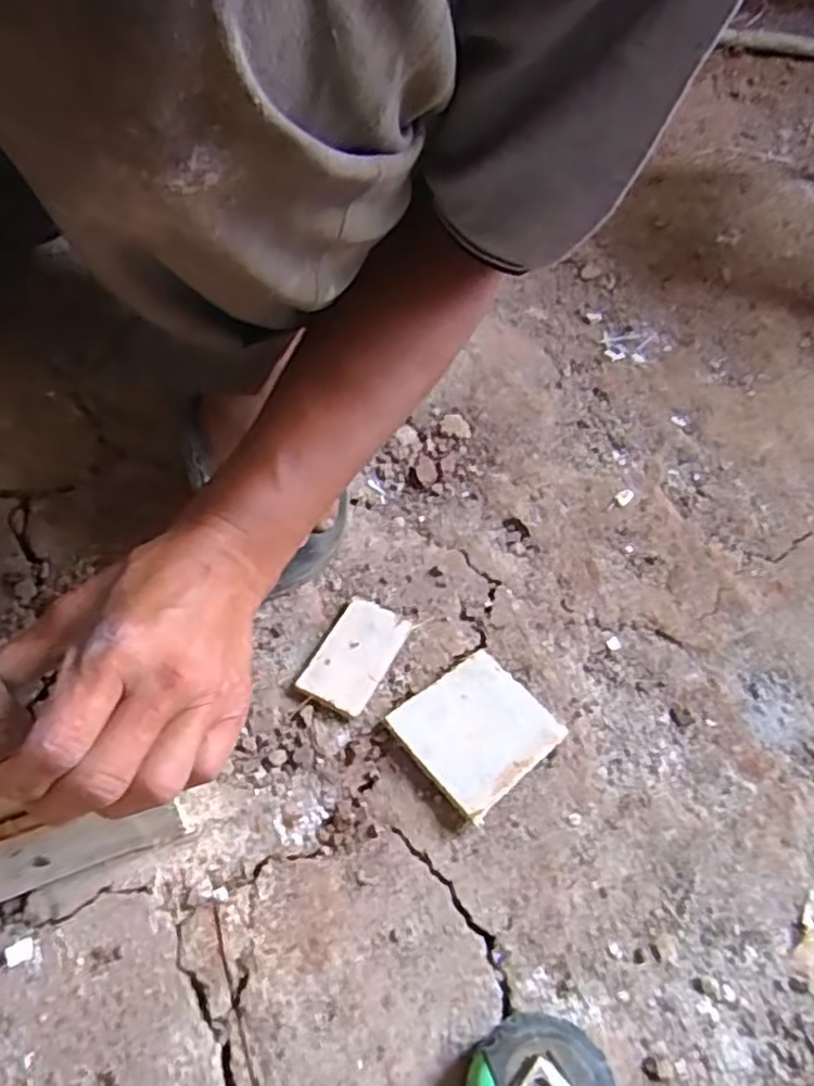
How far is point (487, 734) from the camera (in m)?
0.441
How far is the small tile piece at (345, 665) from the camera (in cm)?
47.0
